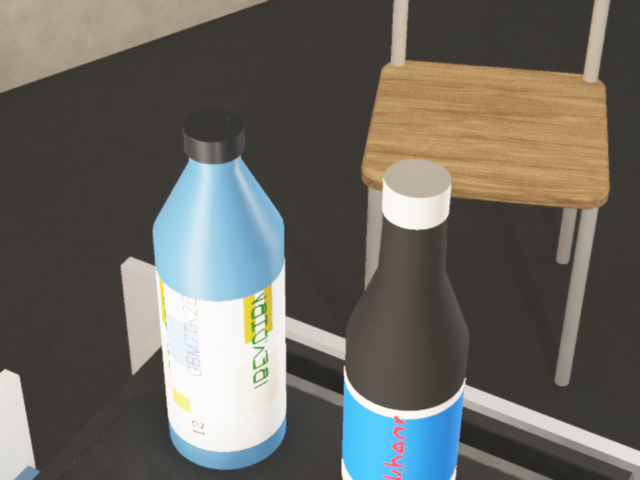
1. Depth estimate for the bottle near (406,341), please. Answer in centimetres.
Looks like 63 centimetres.
2. Guess how far the point at (37,123) is from the lens. Answer in centimetres.
It's roughly 336 centimetres from the lens.
3. which of the point at (158,87) and the point at (533,315) does the camera see from farther away
My answer is the point at (158,87).
4. Determine whether the point at (596,13) is positioned at a distance of less than 100 centimetres from the camera. Reply YES or NO.
NO
5. Relative to the camera, is the point at (247,252) farther off than the point at (70,306)? Reply YES or NO.
NO
6. From the point at (596,13), how far is the bottle near (406,341)? Answer in centimetres.
About 206 centimetres apart.
7. How far from the point at (158,87) is the point at (369,331)? Answer in centimetres.
It's about 293 centimetres.
